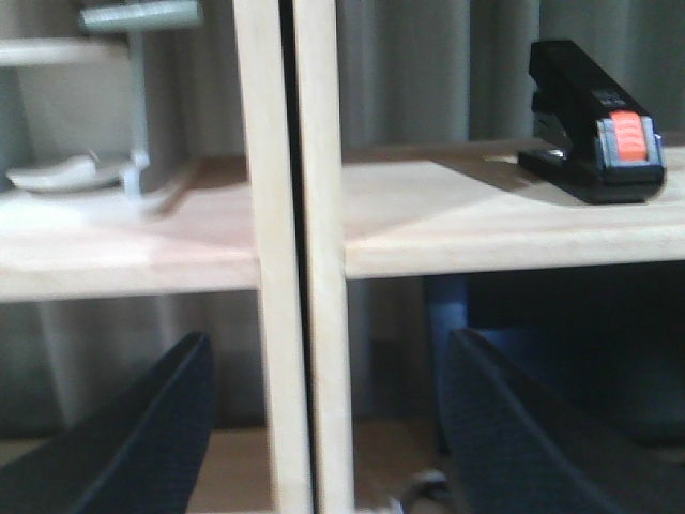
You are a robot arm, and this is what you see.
### From the camera, which is not to the right of the other, the stapler at pixel 594,123 or the vertical wooden post at pixel 290,257?
The vertical wooden post.

### Excluding the object nearer the left edge of the view, which one remains, the vertical wooden post at pixel 290,257 or the stapler at pixel 594,123?
The stapler.

